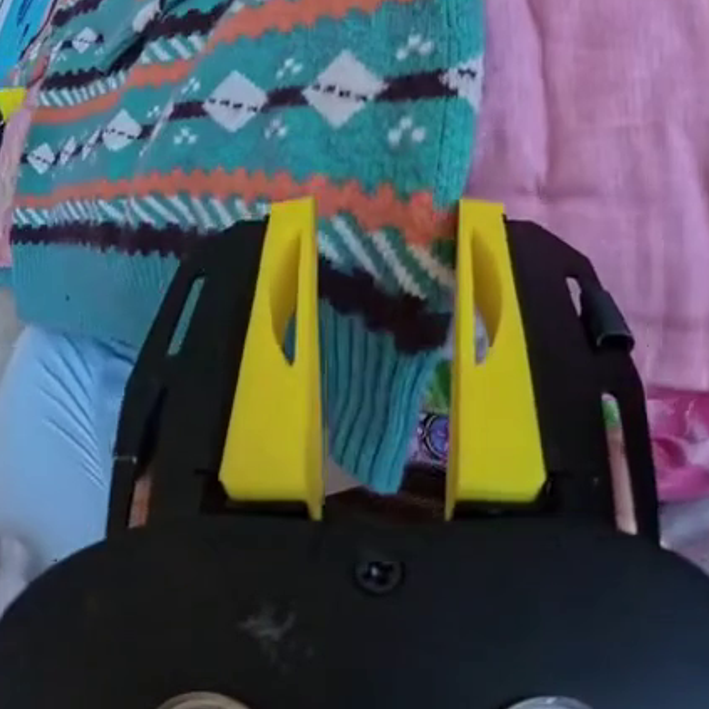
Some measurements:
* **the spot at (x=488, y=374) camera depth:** 7.8 cm
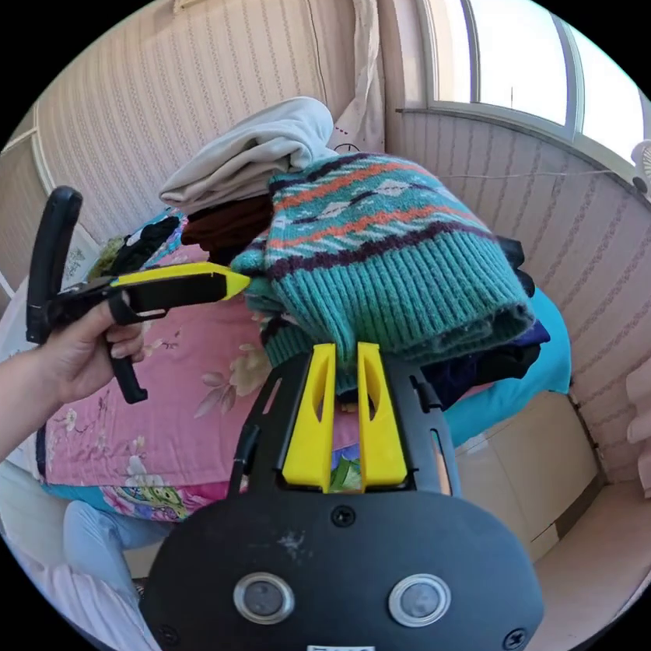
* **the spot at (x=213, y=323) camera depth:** 45.1 cm
